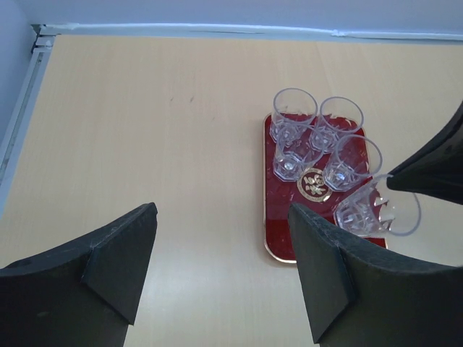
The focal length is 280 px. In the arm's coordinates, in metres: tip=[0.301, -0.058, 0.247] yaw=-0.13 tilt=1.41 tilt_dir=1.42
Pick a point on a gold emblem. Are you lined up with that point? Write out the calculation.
Gold emblem: pixel (312, 187)
Going straight down, the gripper lands at: (214, 282)
Error right in the picture ≈ 0.140 m
Error up in the picture ≈ 0.131 m
Picture right, in the arm's axes = (cos(yaw), sin(yaw)) = (cos(-0.13), sin(-0.13)) = (0.992, -0.130)
Picture up, in the arm's axes = (-sin(yaw), cos(yaw)) = (0.130, 0.992)
Move = error right · picture right + error up · picture up = 0.140 · (0.992, -0.130) + 0.131 · (0.130, 0.992) = (0.156, 0.112) m
Goal = tip + move = (0.301, -0.058) + (0.156, 0.112) = (0.457, 0.054) m
Distance to move = √(0.156² + 0.112²) = 0.192 m
Lined up (within 0.02 m)? 0.192 ≥ 0.02, so no
